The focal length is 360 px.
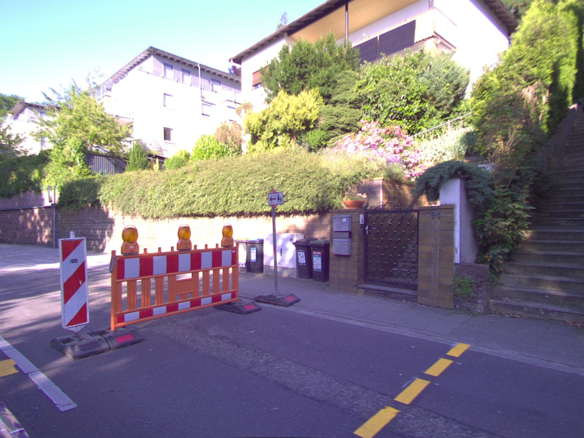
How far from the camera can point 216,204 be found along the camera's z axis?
10.8m

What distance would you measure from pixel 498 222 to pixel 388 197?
7.73 ft

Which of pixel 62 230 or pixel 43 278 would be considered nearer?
pixel 43 278

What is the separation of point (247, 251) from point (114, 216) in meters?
8.06

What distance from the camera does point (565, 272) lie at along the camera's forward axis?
5.91m

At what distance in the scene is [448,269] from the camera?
19.5ft

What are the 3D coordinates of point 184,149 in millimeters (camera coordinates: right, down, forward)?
(-9446, -5917, 31671)

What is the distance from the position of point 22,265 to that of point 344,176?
12216 millimetres

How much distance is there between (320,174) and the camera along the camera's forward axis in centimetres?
867

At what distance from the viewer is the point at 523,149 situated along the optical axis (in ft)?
20.2

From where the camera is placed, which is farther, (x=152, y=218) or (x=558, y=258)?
(x=152, y=218)

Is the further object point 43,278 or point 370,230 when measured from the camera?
point 43,278

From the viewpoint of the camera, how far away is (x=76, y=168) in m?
20.8

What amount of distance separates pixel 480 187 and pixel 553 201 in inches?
149

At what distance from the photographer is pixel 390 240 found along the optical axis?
8.13 m

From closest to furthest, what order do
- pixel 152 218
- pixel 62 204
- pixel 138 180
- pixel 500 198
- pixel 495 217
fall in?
pixel 500 198, pixel 495 217, pixel 152 218, pixel 138 180, pixel 62 204

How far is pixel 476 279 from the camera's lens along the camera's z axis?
5676 mm

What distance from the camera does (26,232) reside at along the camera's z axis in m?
22.4

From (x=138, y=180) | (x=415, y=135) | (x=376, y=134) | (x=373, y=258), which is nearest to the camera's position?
(x=373, y=258)

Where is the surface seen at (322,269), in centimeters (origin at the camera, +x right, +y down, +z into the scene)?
(67, 109, 819)

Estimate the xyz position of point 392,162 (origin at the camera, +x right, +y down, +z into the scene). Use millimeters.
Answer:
(2341, -1285, 8587)

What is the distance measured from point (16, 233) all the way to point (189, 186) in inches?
735

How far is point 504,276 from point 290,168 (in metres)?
5.22
